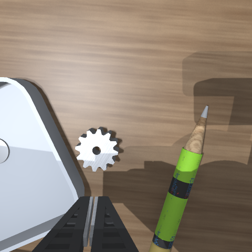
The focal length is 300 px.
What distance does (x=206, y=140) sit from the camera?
0.253 m

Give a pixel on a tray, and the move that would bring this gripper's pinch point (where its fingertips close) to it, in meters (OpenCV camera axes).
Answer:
[14,184], offset (-0.081, 0.017, 0.125)

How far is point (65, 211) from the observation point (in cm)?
26.0

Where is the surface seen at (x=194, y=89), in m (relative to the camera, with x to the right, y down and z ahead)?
(0.056, -0.029, 0.248)

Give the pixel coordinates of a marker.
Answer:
(179, 188)

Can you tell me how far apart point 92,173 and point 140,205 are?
50mm

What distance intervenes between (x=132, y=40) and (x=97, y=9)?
0.037 meters

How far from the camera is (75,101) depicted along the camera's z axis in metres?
0.252

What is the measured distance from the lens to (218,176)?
0.256m

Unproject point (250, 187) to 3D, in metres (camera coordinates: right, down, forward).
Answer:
(0.104, 0.051, 0.257)

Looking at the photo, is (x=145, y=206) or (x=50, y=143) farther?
(x=145, y=206)

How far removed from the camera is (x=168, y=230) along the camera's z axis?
9.66 inches

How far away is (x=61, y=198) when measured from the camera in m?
0.259

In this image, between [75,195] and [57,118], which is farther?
[57,118]

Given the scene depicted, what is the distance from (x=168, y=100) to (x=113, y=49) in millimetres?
61

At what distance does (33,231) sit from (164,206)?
0.363 feet

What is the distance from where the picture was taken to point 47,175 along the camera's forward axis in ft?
0.842

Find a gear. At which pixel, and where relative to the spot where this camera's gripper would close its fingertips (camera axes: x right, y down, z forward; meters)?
[94, 154], offset (-0.011, -0.010, 0.106)

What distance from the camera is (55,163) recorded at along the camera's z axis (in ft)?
0.837
